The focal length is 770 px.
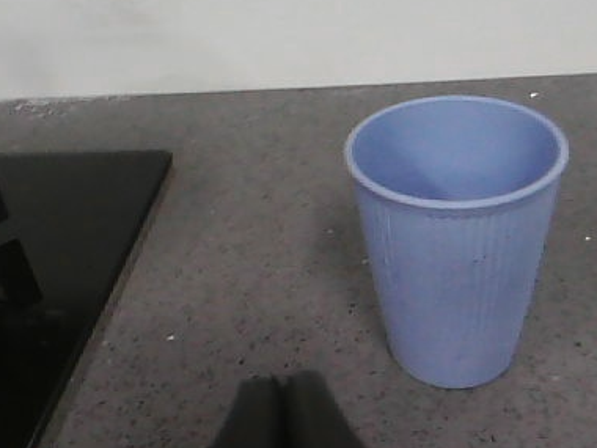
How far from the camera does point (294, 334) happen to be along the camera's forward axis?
0.371m

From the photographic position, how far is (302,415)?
9.8cm

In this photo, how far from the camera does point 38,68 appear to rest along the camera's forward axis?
594mm

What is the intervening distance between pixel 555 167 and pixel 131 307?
22.5 centimetres

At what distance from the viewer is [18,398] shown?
346 millimetres

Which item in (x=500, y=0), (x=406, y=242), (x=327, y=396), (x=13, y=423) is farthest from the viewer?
(x=500, y=0)

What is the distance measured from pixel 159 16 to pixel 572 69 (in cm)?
30.0

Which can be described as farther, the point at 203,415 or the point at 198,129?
the point at 198,129

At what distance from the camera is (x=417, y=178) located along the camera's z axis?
330 mm

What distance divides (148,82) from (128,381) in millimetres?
303

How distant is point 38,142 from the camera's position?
1.808 ft

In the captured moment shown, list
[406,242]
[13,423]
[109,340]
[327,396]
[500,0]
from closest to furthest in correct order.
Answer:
[327,396] → [406,242] → [13,423] → [109,340] → [500,0]

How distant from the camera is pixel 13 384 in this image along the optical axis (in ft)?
1.159

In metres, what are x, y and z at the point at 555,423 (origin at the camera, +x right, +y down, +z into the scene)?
(0.103, 0.080, 0.315)

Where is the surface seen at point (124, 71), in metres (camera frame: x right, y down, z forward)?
(-0.133, -0.117, 0.591)

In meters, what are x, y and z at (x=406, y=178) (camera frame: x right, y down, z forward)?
(0.046, -0.019, 0.328)

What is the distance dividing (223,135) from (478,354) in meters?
0.277

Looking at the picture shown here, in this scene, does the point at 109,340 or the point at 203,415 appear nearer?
the point at 203,415

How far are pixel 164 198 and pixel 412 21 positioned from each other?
22.0 centimetres

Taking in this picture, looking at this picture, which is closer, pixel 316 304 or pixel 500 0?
pixel 316 304

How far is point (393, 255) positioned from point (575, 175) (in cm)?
21.5

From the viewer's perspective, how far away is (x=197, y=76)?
58.9 centimetres

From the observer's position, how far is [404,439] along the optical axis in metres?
0.315
